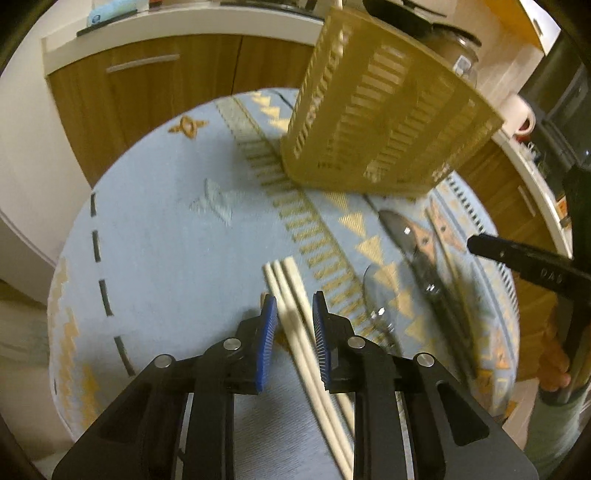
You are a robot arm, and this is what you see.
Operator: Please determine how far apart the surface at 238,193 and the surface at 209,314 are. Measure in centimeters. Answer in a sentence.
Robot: My estimate is 9.4cm.
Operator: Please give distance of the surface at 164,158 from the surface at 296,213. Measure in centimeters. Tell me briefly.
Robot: ~12.9cm
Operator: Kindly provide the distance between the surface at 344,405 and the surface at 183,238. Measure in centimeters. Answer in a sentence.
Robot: It's about 15.9cm.
